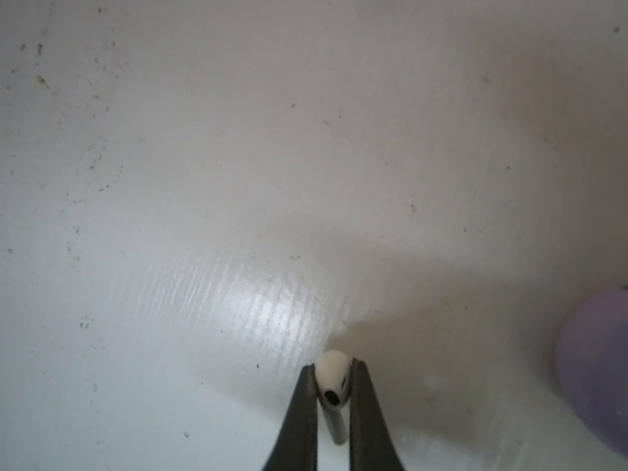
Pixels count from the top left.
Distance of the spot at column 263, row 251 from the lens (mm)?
About 109 mm from the camera.
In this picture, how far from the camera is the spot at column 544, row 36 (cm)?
It's roughly 8.1 cm from the lens.
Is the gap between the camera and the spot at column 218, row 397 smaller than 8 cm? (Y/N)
N
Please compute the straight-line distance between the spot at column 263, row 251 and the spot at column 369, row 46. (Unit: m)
About 0.083 m.
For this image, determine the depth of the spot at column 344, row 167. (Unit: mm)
Roughly 99 mm.
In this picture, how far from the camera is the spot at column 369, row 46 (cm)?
I'd say 9.5 cm.
